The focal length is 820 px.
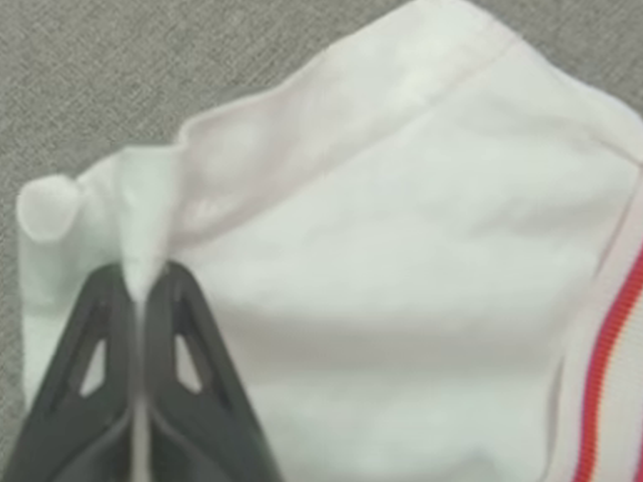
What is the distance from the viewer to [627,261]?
0.174m

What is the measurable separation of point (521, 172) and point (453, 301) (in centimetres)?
2.9

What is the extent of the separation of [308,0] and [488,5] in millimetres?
41

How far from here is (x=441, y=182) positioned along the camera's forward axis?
0.546 ft

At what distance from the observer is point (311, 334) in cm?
15.4

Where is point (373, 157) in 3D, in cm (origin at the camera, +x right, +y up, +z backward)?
(0.9, 1.6, -16.4)

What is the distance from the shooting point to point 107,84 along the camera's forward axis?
0.651 feet

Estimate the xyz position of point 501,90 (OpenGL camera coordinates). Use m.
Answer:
(0.034, 0.030, -0.173)

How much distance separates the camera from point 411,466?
0.158 metres

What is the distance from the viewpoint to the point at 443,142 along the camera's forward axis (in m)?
0.168

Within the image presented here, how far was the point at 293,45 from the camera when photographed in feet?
0.656

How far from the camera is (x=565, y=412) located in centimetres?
16.6

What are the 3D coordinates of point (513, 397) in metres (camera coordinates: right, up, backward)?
(0.035, -0.029, -0.165)

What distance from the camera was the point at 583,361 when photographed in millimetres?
169
